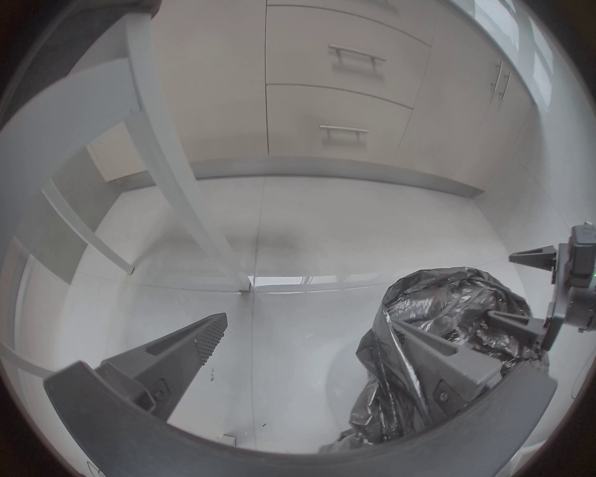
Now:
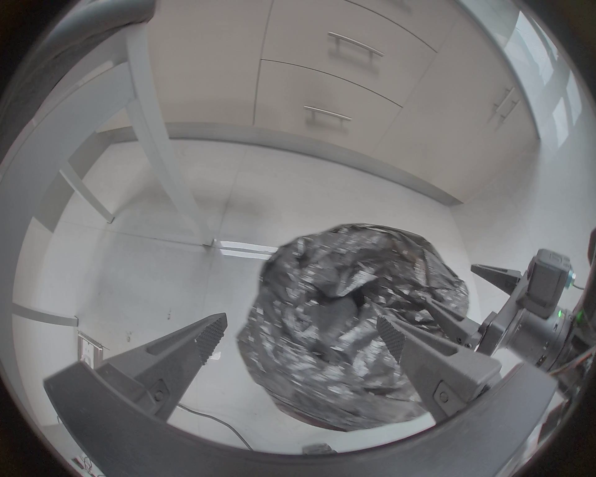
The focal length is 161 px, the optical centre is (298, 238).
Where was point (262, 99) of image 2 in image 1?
[274, 126]
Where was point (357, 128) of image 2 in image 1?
[374, 139]
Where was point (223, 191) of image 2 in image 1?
[250, 227]
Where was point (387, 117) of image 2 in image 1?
[401, 122]
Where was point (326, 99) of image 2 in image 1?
[339, 115]
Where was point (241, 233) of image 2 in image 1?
[278, 270]
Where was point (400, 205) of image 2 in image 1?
[429, 208]
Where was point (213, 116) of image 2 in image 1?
[226, 151]
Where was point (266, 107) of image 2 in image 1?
[279, 134]
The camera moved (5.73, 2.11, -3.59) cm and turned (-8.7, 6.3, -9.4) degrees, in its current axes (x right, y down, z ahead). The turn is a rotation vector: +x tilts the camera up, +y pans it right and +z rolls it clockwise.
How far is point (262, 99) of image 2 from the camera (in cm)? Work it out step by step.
Match in image 1: (274, 126)
Lens distortion: too large to triangulate
Depth by eye ~ 38.9 cm
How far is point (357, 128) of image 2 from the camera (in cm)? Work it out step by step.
Match in image 1: (374, 139)
Lens distortion: too large to triangulate
Depth by eye ~ 46.6 cm
